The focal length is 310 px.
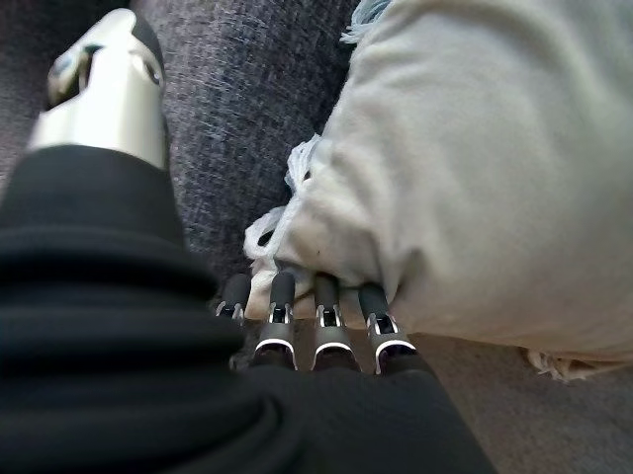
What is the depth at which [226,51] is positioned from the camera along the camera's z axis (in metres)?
0.181

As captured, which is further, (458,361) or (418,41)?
(458,361)

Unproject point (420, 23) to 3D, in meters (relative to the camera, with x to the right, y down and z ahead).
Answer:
(0.053, -0.080, 0.132)

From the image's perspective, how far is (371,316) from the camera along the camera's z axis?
0.447ft

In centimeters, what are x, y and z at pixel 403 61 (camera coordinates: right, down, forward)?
(4.7, -6.7, 13.7)

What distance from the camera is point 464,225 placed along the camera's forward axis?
0.136m

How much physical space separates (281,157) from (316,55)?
0.067 meters

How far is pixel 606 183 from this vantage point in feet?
0.390

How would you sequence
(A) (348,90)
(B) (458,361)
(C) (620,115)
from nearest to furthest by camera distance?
(C) (620,115) < (A) (348,90) < (B) (458,361)

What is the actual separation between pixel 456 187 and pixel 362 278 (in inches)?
2.52

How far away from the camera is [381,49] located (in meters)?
0.143

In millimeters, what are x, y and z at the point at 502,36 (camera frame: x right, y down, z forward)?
(77, -66, 117)

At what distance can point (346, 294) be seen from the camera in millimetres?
168

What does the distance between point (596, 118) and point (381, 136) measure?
7.7cm

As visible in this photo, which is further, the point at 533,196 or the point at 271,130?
the point at 271,130

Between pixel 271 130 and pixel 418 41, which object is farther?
pixel 271 130

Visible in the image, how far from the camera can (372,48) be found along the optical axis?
5.80 inches

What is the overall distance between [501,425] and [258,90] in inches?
16.74

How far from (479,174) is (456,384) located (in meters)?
0.361

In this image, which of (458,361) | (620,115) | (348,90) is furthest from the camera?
(458,361)

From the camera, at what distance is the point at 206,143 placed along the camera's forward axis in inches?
7.28

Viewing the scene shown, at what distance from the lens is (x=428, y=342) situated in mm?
415
